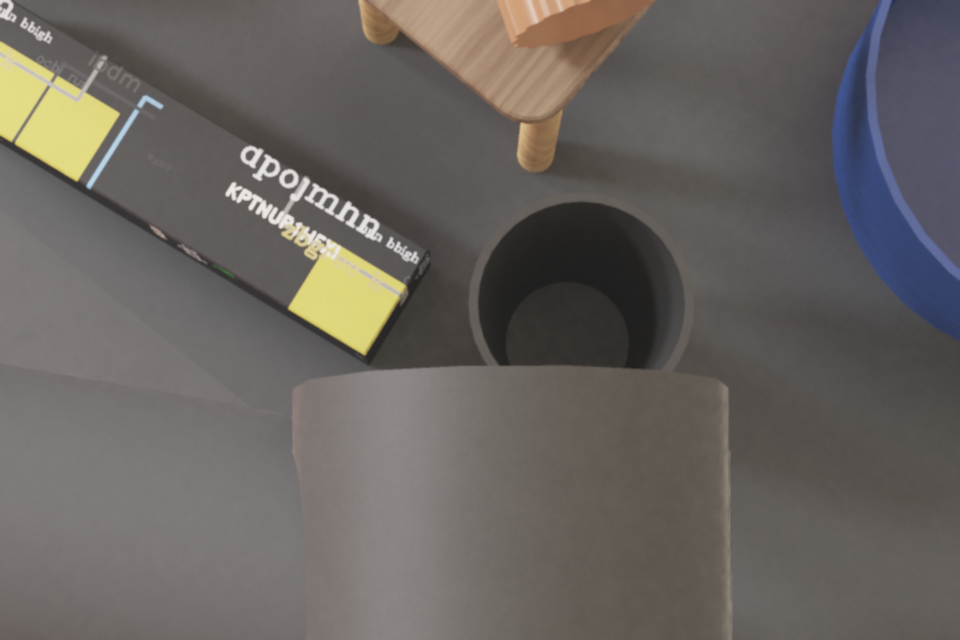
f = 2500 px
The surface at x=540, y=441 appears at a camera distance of 386 mm.
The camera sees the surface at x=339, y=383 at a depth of 400 mm.
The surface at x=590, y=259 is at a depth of 889 mm.
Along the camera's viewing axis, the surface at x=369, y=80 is 939 mm out.
